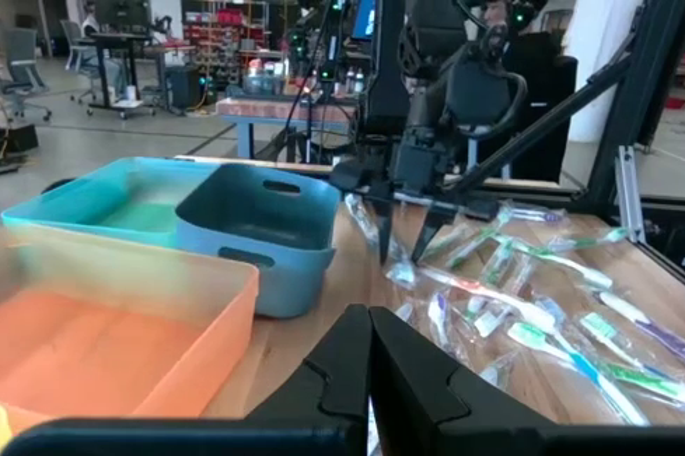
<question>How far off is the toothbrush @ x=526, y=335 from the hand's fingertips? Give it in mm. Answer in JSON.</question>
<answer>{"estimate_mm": 338}</answer>
